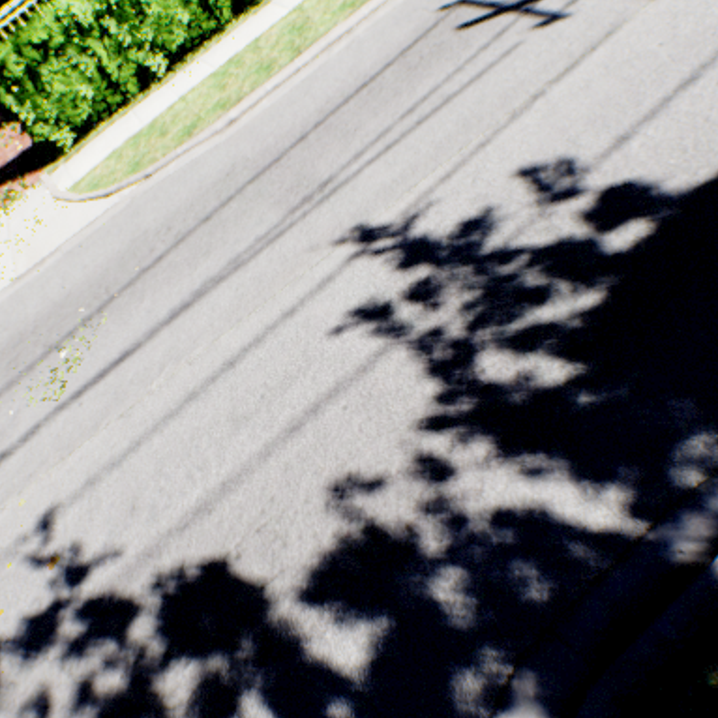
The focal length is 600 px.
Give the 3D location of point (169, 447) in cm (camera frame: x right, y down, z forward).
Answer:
(-185, 86, 565)

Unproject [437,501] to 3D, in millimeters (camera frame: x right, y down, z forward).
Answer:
(536, 1013, 4286)

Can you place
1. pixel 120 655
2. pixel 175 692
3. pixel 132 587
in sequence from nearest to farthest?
pixel 175 692, pixel 120 655, pixel 132 587

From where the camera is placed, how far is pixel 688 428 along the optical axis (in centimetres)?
398

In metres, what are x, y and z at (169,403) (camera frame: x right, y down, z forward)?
(-1.98, 0.47, 6.03)

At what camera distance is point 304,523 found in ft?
15.0

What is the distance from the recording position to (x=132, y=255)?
8.26 metres

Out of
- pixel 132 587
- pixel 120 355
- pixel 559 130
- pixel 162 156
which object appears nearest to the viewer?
pixel 132 587

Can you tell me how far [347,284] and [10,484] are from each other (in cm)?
433

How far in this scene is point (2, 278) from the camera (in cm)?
957

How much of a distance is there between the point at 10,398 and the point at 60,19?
777cm

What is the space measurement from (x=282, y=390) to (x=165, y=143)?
6.42 m

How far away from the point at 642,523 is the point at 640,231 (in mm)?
2453

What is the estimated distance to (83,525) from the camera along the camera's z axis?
17.9ft

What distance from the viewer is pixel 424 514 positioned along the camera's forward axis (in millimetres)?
4259

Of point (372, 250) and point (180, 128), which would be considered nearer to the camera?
point (372, 250)

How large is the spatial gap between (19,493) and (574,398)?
560 centimetres

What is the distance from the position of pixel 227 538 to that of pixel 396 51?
7144 mm

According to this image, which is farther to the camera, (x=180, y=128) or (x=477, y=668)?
(x=180, y=128)

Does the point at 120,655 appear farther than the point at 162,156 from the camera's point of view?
No

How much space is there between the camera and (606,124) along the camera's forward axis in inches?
235

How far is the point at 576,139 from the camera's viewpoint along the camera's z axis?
601cm

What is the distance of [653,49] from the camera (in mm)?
6361
